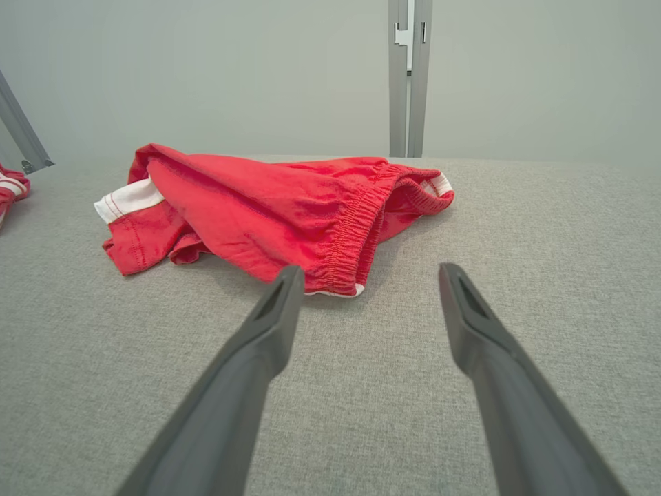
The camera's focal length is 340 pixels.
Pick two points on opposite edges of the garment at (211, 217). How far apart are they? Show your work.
Real size ≈ 27.0 cm
Endpoints: (96, 210), (402, 229)
Size in pixels = √((402 - 96)² + (229 - 210)²) = 307 px
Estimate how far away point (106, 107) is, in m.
0.815
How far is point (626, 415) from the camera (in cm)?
17.8
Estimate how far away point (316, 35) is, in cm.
65.6
